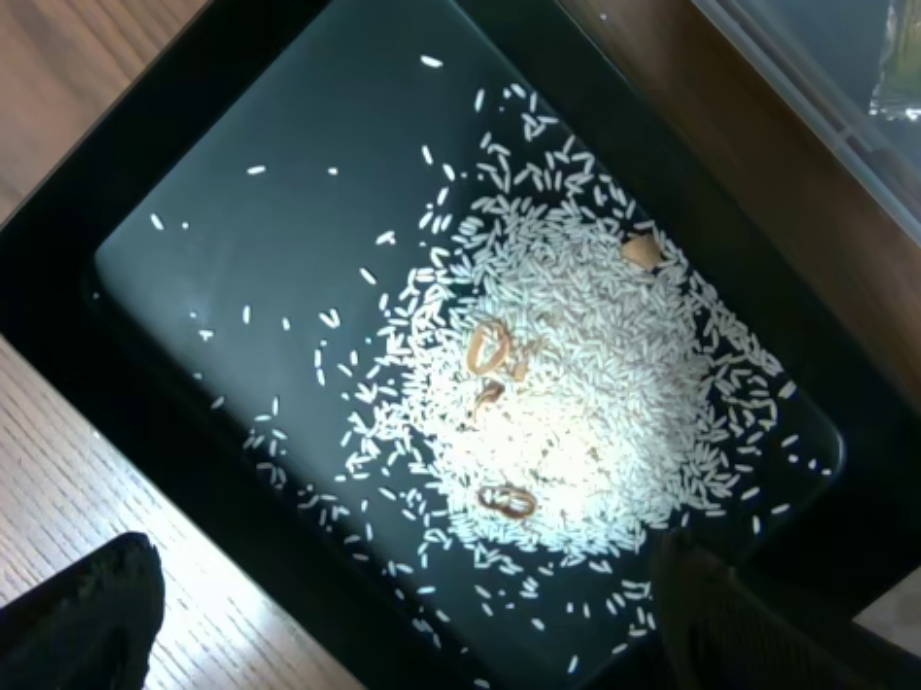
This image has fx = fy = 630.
In this image, is the black tray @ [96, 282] less than 9 cm from the tips of the fingers?
No.

